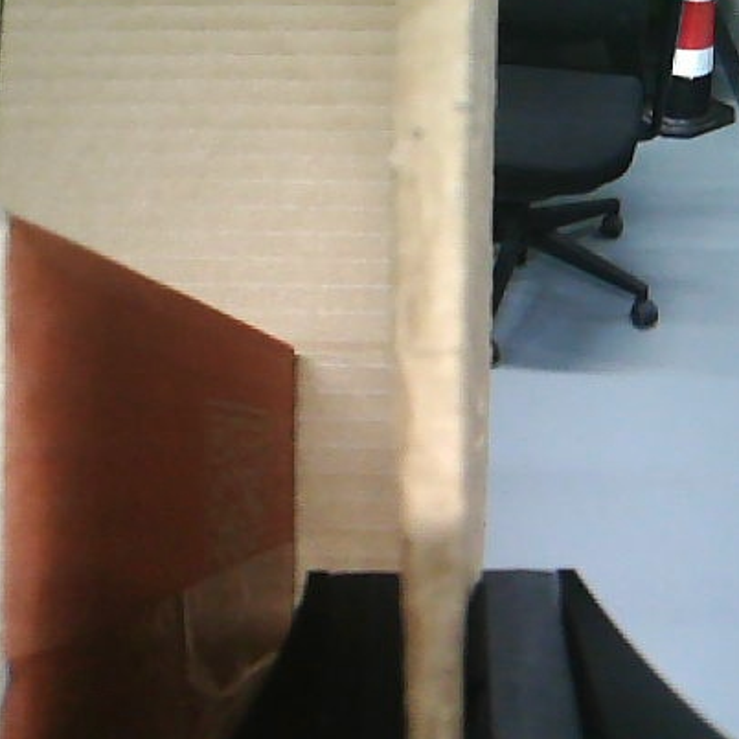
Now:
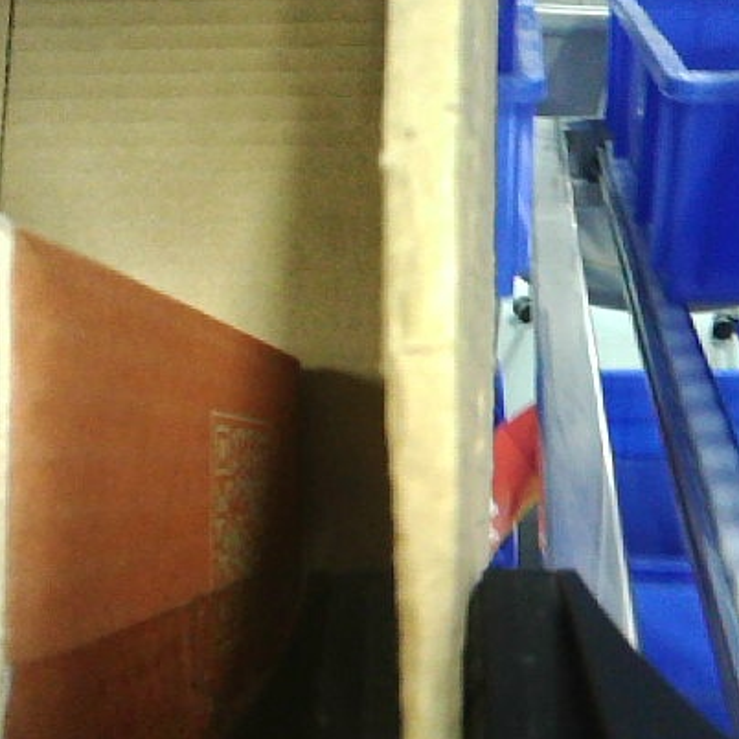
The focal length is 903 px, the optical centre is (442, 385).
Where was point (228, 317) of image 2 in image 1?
[224, 306]
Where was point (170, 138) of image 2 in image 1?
[164, 125]
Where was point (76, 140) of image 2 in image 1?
[69, 127]
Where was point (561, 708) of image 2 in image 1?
[563, 707]
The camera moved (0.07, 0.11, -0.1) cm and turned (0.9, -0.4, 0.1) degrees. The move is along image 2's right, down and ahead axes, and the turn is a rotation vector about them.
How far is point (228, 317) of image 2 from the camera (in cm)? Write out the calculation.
In image 1: (224, 306)
Lens distortion: small
Without the rotation = (224, 306) rotated by (-0.9, 0.4, -0.1) degrees = (231, 321)
Disparity in y = 321 - 317 = 4 px, too small to triangulate
Estimated depth ≈ 27.7 cm
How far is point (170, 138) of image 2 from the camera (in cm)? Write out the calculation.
In image 1: (164, 125)
Lens distortion: small
Without the rotation = (164, 125) rotated by (-0.9, 0.4, -0.1) degrees = (172, 141)
Disparity in y = 141 - 138 = 3 px, too small to triangulate
Estimated depth ≈ 28.6 cm
